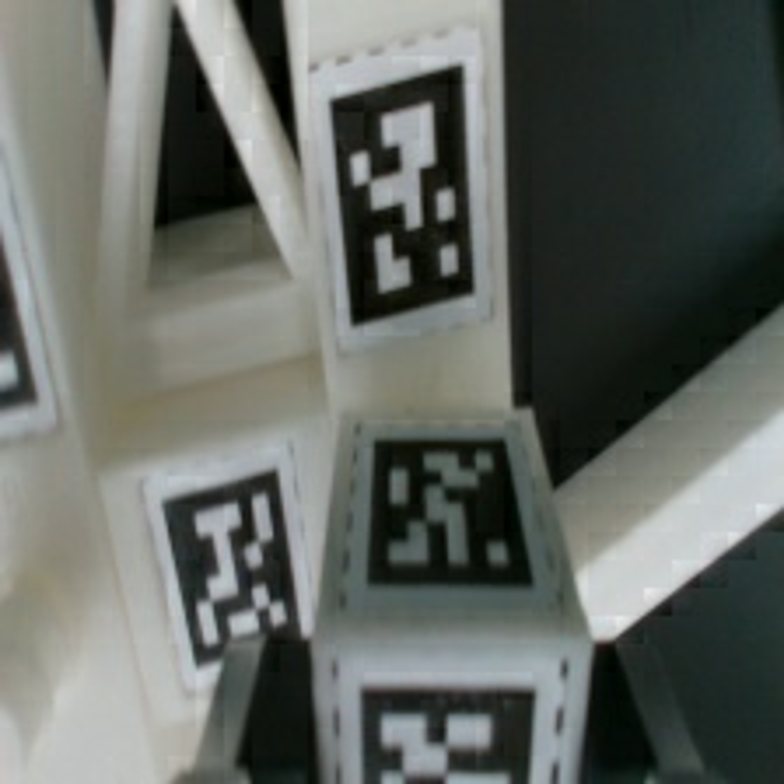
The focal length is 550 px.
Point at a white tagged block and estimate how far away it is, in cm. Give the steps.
Position in the image: (400, 166)
Opposite edges: (324, 193), (485, 184)
Span in the image = √((485 - 324)² + (193 - 184)²) = 161 px
Actual span ≈ 3.2 cm
Distance = focal length × actual span / span in the image = 550 × 3.2 / 161 = 10.9 cm
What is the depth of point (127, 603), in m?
0.12
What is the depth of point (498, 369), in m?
0.12
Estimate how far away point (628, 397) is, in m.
0.21
